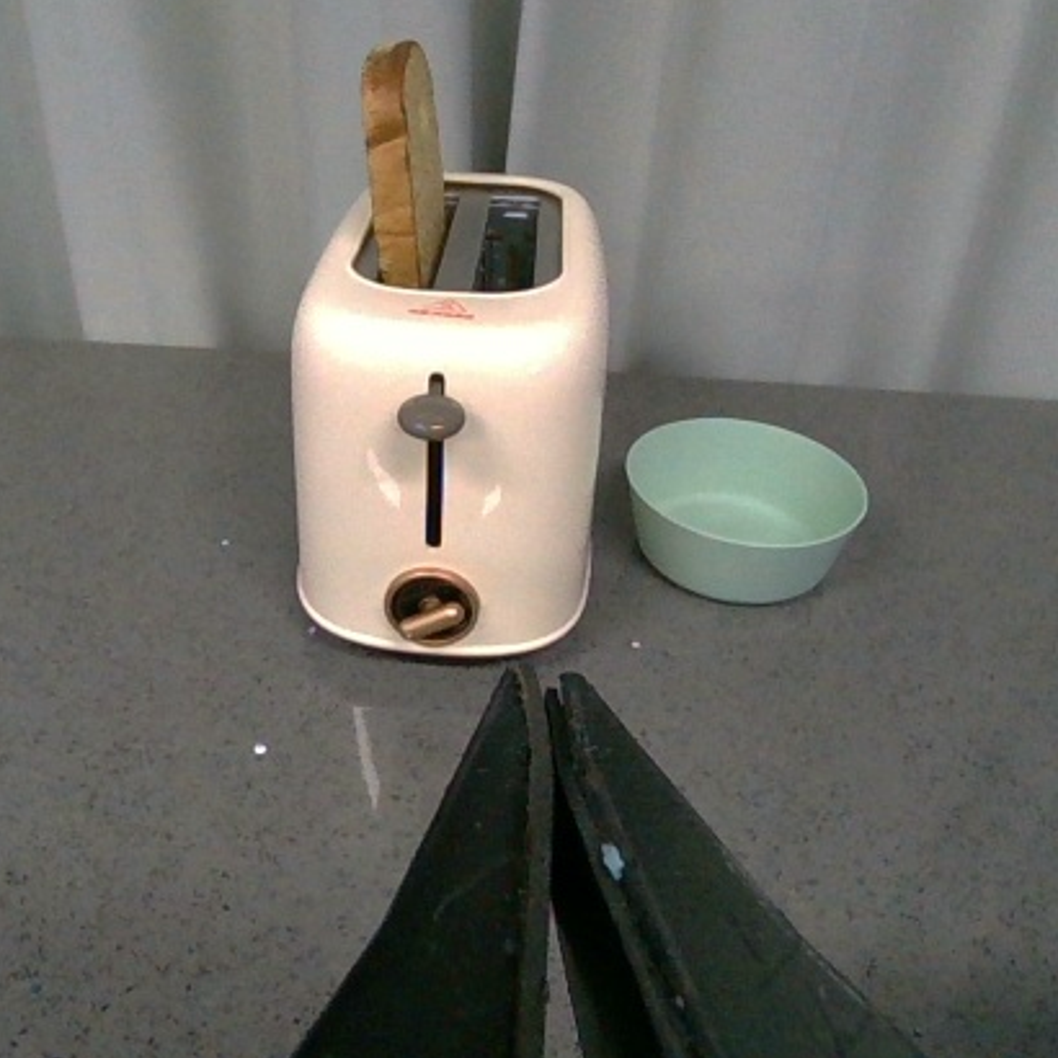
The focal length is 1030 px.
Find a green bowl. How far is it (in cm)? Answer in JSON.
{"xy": [744, 507], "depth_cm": 57.3}
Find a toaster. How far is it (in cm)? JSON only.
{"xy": [447, 398], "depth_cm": 37.0}
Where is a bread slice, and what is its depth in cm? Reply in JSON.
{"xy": [401, 114], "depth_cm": 41.1}
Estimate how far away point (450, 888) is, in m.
0.07
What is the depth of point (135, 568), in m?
0.52
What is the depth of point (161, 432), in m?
0.64
